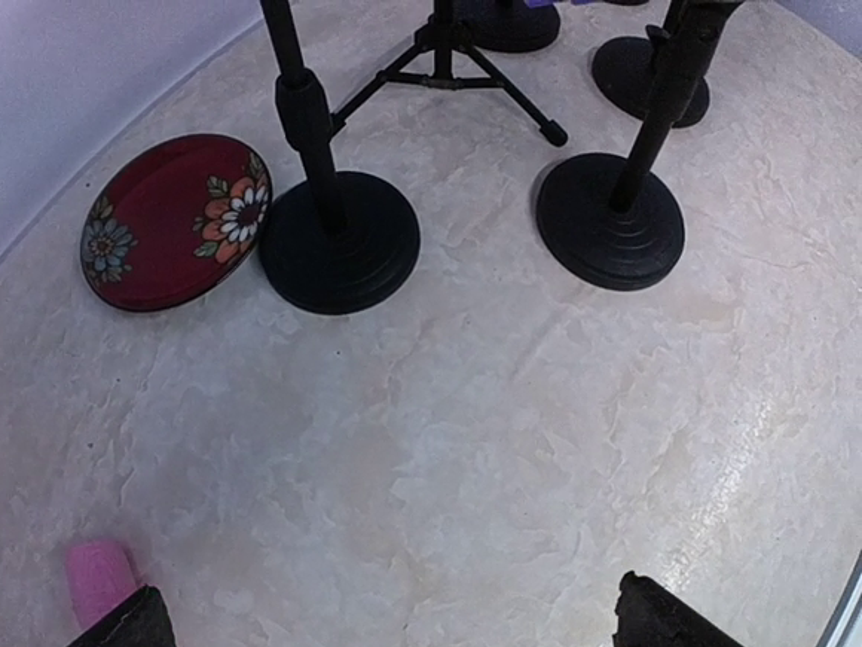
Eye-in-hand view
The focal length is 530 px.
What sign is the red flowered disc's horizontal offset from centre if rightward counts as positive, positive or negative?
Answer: Negative
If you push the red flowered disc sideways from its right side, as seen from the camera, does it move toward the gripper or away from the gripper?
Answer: Away from the gripper
